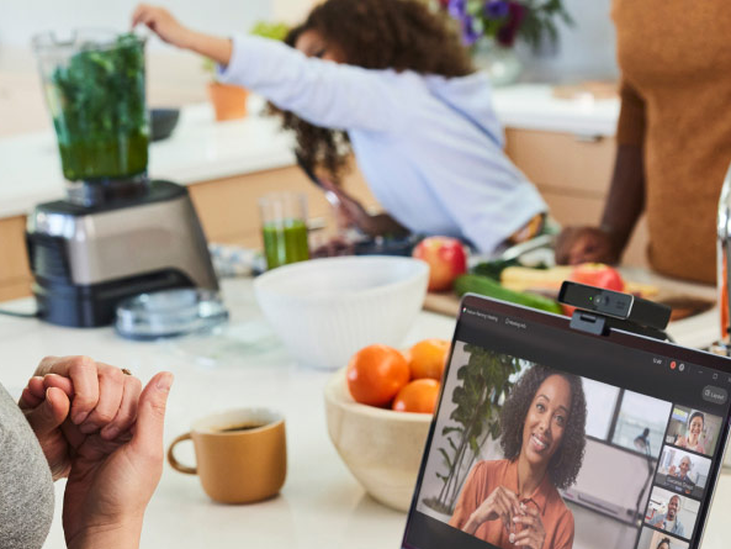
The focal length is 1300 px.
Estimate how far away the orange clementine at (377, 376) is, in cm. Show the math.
Edges: (345, 376), (410, 376)
Physical size ~ 6.5 cm
Apparent size = 410 - 345 = 65 px
Depth = focal length * physical size / apparent size = 1300 * 6.5 / 65 = 130.0 cm
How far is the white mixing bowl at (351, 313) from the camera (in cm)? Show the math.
Edges: (259, 307), (428, 271)
Physical size ~ 22.8 cm
Apparent size = sqrt((428 - 259)**2 + (307 - 271)**2) = 173 px
Depth = focal length * physical size / apparent size = 1300 * 22.8 / 173 = 171.3 cm
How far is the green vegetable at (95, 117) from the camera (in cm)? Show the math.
Edges: (94, 40), (94, 183)
Physical size ~ 22.6 cm
Apparent size = 183 - 40 = 143 px
Depth = focal length * physical size / apparent size = 1300 * 22.6 / 143 = 205.5 cm
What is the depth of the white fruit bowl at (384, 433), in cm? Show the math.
Edges: (324, 399), (424, 451)
Physical size ~ 10.9 cm
Apparent size = sqrt((424 - 324)**2 + (451 - 399)**2) = 113 px
Depth = focal length * physical size / apparent size = 1300 * 10.9 / 113 = 125.4 cm
